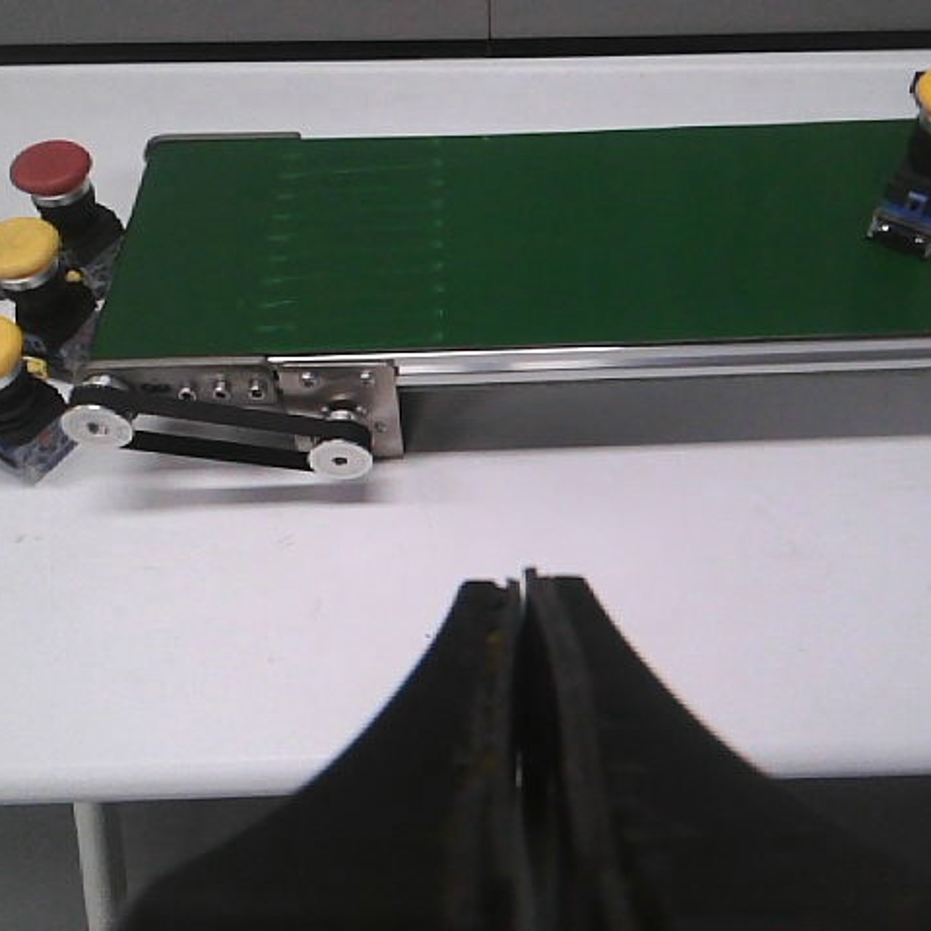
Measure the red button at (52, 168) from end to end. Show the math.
Physical size: about 3.8 cm
Edges: (10, 168), (90, 168)
Size in the image = 90 - 10 = 80 px
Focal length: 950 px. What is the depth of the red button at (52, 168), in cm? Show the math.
Depth = focal length * physical size / size in the image = 950 * 3.8 / 80 = 45.1 cm
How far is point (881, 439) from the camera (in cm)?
46.0
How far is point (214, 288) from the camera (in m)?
0.423
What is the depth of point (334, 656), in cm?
39.2
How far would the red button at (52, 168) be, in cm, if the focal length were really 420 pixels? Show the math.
Depth = focal length * physical size / size in the image = 420 * 3.8 / 80 = 19.9 cm
